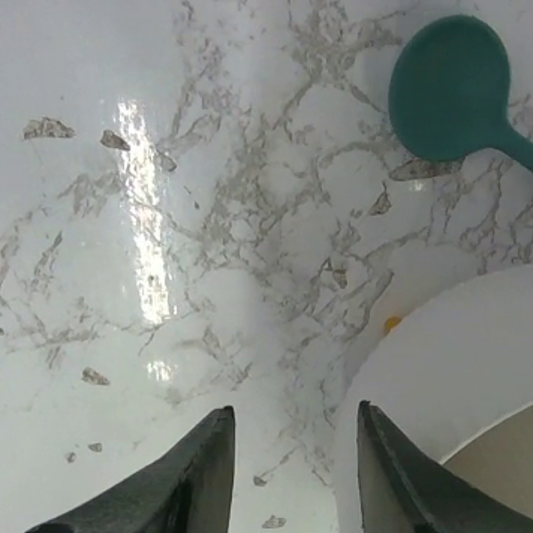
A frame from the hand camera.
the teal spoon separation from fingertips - 113 millimetres
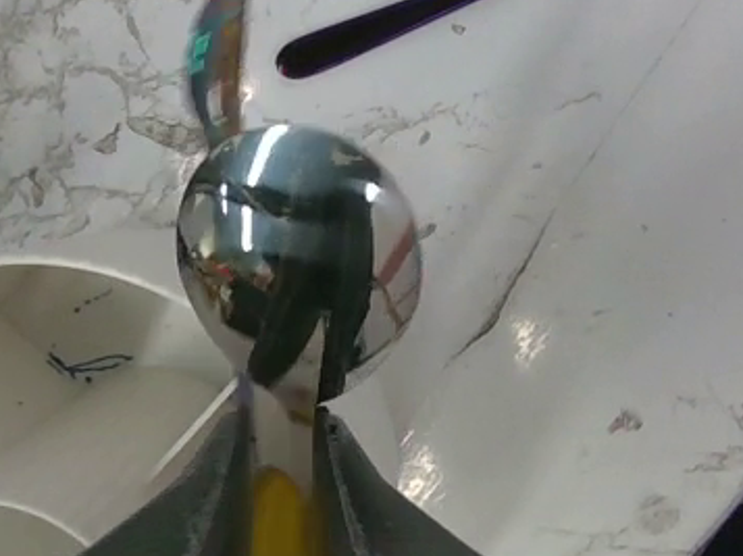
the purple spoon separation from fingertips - 136 millimetres
